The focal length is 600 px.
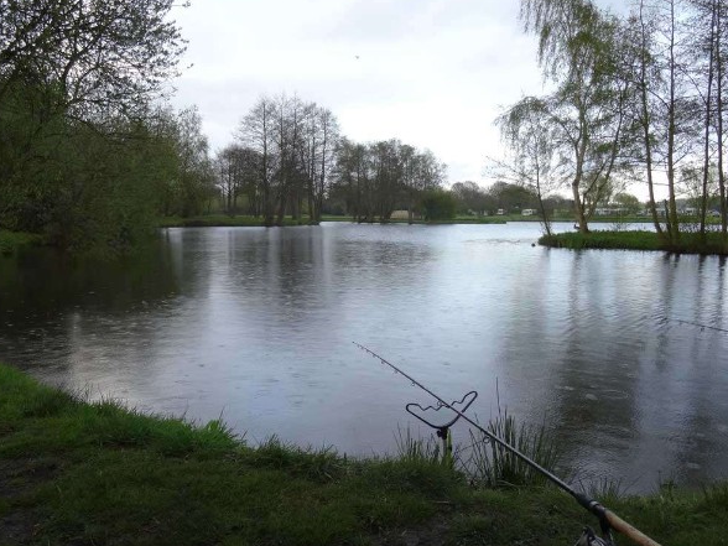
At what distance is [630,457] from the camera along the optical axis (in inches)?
210

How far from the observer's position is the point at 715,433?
19.3ft

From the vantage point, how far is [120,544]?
304cm

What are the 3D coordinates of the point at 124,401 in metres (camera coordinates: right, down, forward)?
(-2.69, 1.44, 6.70)

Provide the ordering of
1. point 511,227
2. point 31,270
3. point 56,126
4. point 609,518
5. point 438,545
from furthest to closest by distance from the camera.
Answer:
1. point 511,227
2. point 31,270
3. point 56,126
4. point 438,545
5. point 609,518

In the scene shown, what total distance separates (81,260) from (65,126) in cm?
1503

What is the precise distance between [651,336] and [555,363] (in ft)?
9.35

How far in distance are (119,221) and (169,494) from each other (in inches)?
858

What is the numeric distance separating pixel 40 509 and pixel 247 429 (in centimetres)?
257

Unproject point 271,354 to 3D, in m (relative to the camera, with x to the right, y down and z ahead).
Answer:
(-1.37, 1.21, 8.95)

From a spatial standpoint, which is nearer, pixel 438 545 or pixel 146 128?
pixel 438 545

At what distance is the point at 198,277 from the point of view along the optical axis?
18989 mm

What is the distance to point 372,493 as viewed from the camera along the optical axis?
366 centimetres

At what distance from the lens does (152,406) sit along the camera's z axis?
21.5ft

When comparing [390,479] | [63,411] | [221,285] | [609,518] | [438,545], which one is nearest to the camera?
[609,518]

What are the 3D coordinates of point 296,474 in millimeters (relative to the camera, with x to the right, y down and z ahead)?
(-454, 1352, 4034)

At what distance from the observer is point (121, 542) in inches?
120

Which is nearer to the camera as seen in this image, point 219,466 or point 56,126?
point 219,466

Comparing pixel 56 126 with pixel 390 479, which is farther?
pixel 56 126

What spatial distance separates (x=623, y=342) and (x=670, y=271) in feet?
41.1

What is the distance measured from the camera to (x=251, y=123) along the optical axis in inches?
2584

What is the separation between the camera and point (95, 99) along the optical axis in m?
10.1

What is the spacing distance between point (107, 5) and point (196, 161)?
57.0 meters
